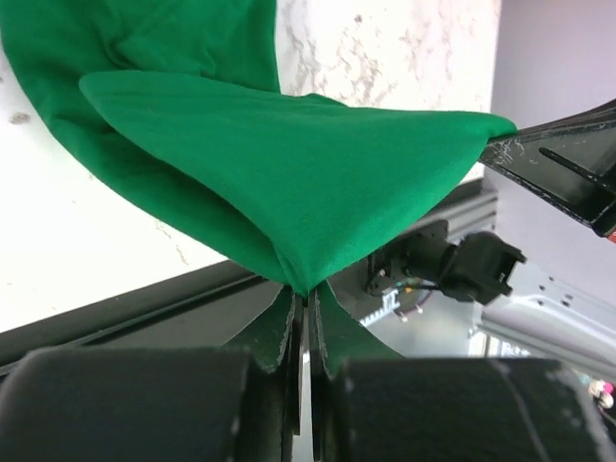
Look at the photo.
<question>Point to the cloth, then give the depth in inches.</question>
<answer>285,171, 6.0 inches</answer>
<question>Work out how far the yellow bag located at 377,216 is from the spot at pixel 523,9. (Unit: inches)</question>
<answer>can't see any yellow bag</answer>
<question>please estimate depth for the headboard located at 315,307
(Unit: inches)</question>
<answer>no headboard in this image</answer>
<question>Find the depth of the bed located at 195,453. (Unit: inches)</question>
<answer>not in frame</answer>
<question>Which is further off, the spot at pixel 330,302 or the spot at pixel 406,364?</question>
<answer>the spot at pixel 330,302</answer>
